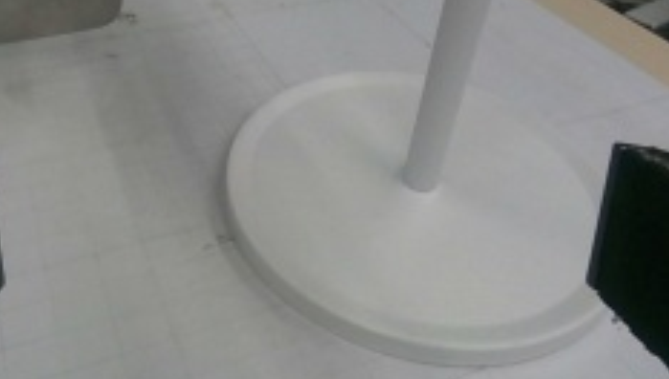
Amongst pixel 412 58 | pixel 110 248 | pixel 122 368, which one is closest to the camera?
pixel 122 368

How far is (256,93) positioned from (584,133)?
0.680ft

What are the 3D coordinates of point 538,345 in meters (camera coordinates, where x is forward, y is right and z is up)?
(0.287, 0.083, -0.065)

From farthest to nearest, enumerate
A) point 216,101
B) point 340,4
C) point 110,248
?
point 340,4, point 216,101, point 110,248

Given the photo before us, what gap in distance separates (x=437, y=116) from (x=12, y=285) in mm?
217

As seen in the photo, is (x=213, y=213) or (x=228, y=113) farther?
(x=228, y=113)

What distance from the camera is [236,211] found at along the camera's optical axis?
0.31m

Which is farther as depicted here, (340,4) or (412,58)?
(340,4)

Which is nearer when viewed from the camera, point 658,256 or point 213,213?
point 658,256

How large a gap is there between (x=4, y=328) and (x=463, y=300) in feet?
0.67

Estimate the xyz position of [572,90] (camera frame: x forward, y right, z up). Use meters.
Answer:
(0.455, 0.159, 0.069)

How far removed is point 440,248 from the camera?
12.48 inches

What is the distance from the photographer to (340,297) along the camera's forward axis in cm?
28.6

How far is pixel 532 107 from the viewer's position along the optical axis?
17.02 inches

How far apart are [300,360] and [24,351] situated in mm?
117

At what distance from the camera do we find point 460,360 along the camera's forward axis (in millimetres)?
280

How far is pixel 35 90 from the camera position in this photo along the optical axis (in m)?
0.38

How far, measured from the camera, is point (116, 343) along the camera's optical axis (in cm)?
26.3

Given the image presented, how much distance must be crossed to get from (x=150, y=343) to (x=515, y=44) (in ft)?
1.18

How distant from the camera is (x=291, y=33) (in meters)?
0.47

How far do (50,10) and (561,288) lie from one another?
31.0 centimetres

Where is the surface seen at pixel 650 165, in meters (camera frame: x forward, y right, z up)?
(0.091, 0.041, 0.004)

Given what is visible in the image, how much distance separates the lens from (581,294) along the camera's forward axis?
12.19 inches
